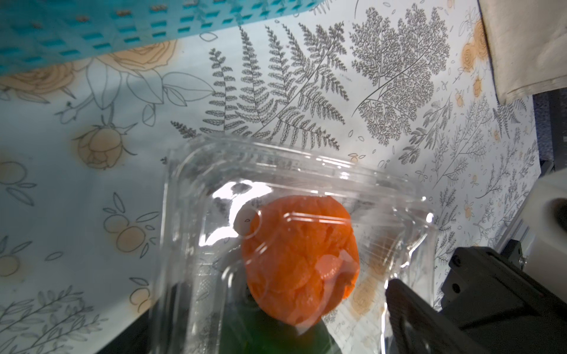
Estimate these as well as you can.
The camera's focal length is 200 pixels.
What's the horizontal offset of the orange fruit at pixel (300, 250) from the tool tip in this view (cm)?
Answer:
right 0.7
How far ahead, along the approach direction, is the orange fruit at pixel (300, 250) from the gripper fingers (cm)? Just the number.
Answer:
1.0
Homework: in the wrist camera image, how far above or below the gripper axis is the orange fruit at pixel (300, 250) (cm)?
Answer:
up 1.3
